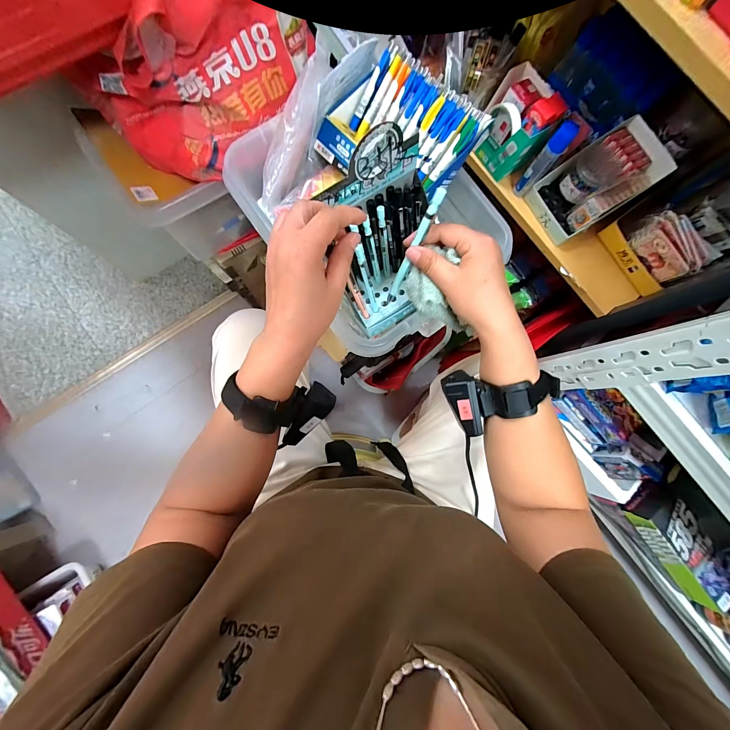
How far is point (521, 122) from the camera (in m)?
0.463
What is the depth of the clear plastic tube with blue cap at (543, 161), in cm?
50.0
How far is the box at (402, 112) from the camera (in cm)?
40.7
